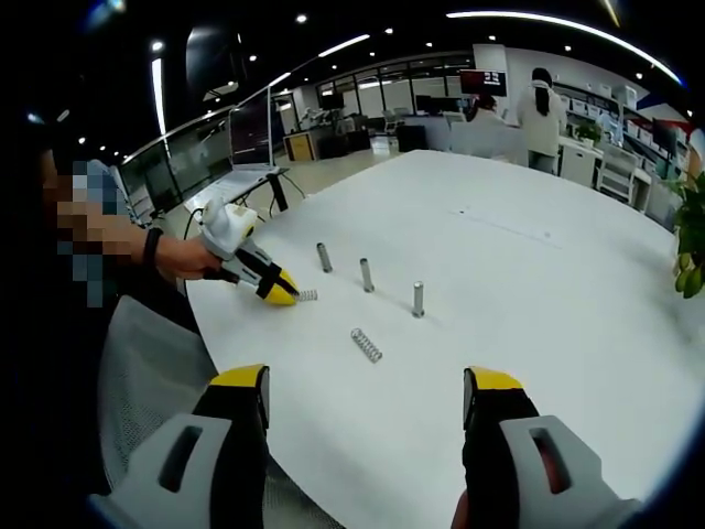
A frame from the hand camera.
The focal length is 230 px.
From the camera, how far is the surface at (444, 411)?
7.9 inches
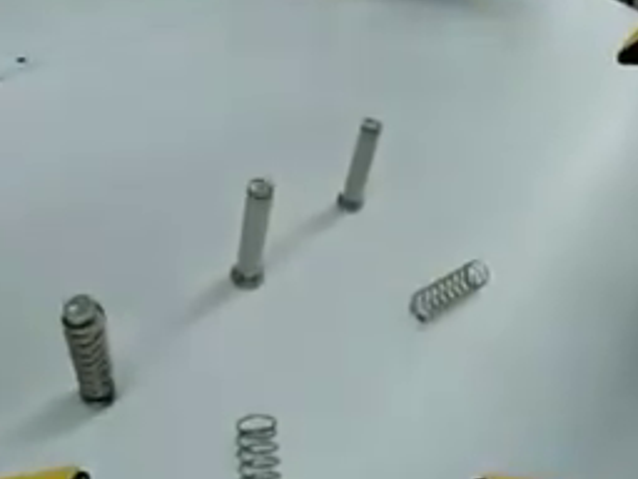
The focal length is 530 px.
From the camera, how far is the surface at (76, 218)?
10.5 inches
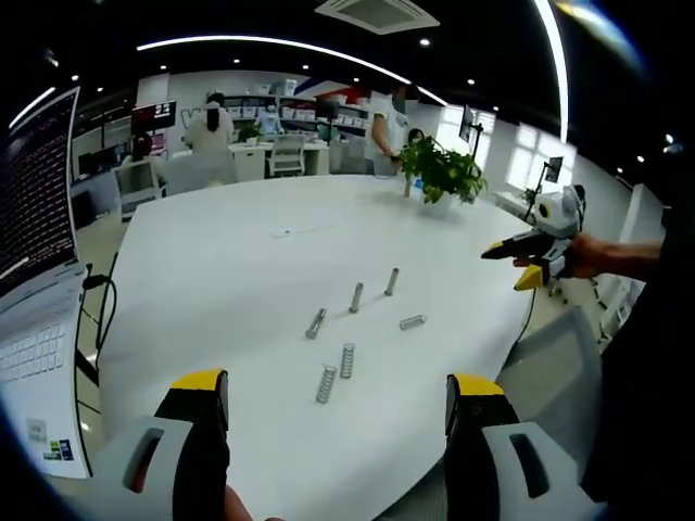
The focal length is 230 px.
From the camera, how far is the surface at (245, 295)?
15.0 inches
